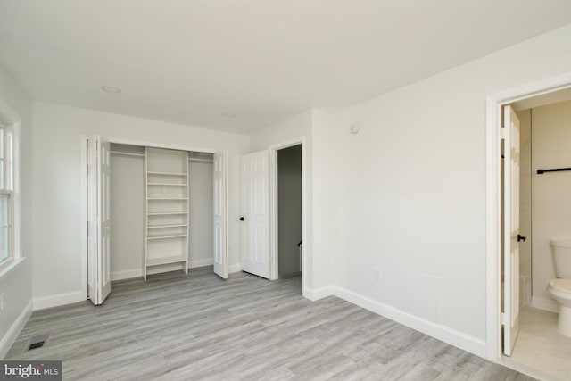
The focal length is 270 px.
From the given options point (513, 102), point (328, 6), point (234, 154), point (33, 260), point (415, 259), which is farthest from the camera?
point (234, 154)

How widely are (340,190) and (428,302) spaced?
1679 mm

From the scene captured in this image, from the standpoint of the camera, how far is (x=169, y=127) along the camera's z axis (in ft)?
14.2

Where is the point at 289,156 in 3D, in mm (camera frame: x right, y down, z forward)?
(82, -688, 5391)

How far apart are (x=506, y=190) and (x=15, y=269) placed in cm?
461

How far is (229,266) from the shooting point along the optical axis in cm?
487

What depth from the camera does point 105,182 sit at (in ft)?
11.9

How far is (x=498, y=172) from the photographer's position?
2.21 metres

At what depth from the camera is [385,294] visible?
3064mm

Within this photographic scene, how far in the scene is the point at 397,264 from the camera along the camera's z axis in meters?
2.95

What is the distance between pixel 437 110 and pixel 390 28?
1071 mm

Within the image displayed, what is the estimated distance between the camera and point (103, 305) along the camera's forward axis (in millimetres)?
3371

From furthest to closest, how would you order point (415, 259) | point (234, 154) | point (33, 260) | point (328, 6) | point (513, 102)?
1. point (234, 154)
2. point (33, 260)
3. point (415, 259)
4. point (513, 102)
5. point (328, 6)

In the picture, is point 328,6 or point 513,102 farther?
point 513,102

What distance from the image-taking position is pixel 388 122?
3074 mm

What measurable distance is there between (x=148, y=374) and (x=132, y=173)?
3.44 metres

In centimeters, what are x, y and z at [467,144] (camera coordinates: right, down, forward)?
(163, -41, 238)

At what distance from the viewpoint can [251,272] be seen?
4.71 metres

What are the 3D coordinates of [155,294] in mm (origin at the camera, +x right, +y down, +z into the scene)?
(-1841, 1481, 3766)

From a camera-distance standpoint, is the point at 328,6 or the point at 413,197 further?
the point at 413,197

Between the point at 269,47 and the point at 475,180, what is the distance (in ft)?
6.90

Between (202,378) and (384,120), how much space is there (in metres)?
3.08

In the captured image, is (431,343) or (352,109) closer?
(431,343)
